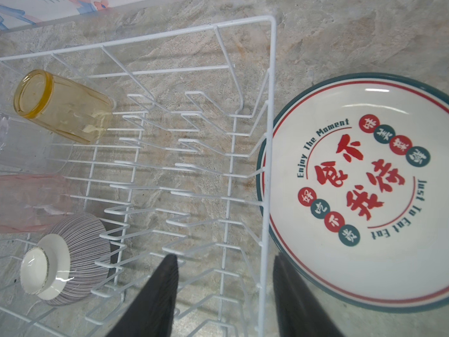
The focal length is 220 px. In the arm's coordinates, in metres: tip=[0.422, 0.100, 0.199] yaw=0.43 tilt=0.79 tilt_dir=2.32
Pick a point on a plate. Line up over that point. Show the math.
Plate: at (391, 201)
Spot straight below the gripper: (254, 240)
Gap right in the image ≈ 0.119 m
Gap up in the image ≈ 0.027 m
Image right, in the arm's axes = (cos(yaw), sin(yaw)) = (cos(0.43), sin(0.43)) = (0.909, 0.417)
Image up, in the arm's axes = (-sin(yaw), cos(yaw)) = (-0.417, 0.909)
Move = gap right * image right + gap up * image up = 0.119 * (0.909, 0.417) + 0.027 * (-0.417, 0.909) = (0.097, 0.074) m
New position = tip + move = (0.422, 0.100) + (0.097, 0.074) = (0.519, 0.174) m
Length of the move = sqrt(0.097^2 + 0.074^2) = 0.122 m
Lined up before moving (within 0.02 m)? 0.122 >= 0.02, so no
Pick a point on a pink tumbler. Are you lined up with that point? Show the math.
Pink tumbler: at (23, 202)
Spot straight below the gripper: (254, 240)
Gap right in the image ≈ -0.318 m
Gap up in the image ≈ 0.031 m
Image right, in the arm's axes = (cos(yaw), sin(yaw)) = (cos(0.43), sin(0.43)) = (0.909, 0.417)
Image up, in the arm's axes = (-sin(yaw), cos(yaw)) = (-0.417, 0.909)
Move = gap right * image right + gap up * image up = -0.318 * (0.909, 0.417) + 0.031 * (-0.417, 0.909) = (-0.302, -0.104) m
New position = tip + move = (0.422, 0.100) + (-0.302, -0.104) = (0.120, -0.004) m
Length of the move = sqrt((-0.302)^2 + (-0.104)^2) = 0.319 m
Lined up (within 0.02 m)? 0.319 >= 0.02, so no
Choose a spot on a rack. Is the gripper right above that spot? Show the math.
Rack: at (167, 173)
Spot straight below the gripper: (254, 240)
Gap right in the image ≈ -0.146 m
Gap up in the image ≈ 0.070 m
Image right, in the arm's axes = (cos(yaw), sin(yaw)) = (cos(0.43), sin(0.43)) = (0.909, 0.417)
Image up, in the arm's axes = (-sin(yaw), cos(yaw)) = (-0.417, 0.909)
Move = gap right * image right + gap up * image up = -0.146 * (0.909, 0.417) + 0.070 * (-0.417, 0.909) = (-0.162, 0.003) m
New position = tip + move = (0.422, 0.100) + (-0.162, 0.003) = (0.260, 0.103) m
Length of the move = sqrt((-0.162)^2 + 0.003^2) = 0.162 m
Lined up (within 0.02 m)? 0.162 >= 0.02, so no
